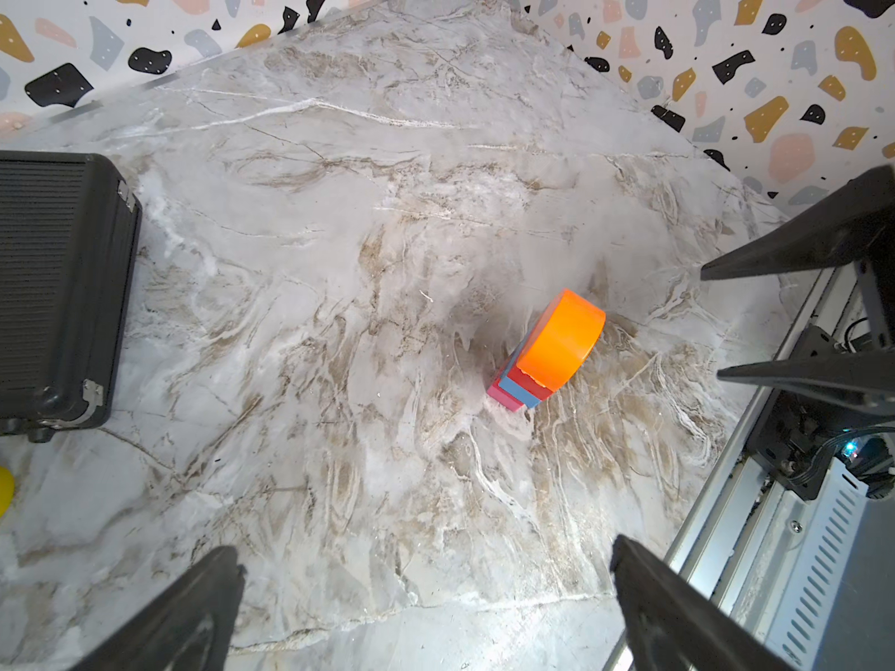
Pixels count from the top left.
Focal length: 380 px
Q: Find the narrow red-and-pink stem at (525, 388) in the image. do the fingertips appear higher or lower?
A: Lower
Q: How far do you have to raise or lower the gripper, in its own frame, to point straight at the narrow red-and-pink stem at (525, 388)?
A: 6.1 cm down
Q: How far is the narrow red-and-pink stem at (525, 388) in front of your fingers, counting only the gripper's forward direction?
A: Around 17.1 cm
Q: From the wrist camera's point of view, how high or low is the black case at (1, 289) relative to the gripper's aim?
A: 0.4 cm up
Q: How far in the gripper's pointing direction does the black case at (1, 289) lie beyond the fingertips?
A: Around 18.9 cm
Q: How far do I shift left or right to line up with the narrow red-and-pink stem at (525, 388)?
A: 7.2 cm to the right
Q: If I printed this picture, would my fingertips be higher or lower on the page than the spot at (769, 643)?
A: Higher
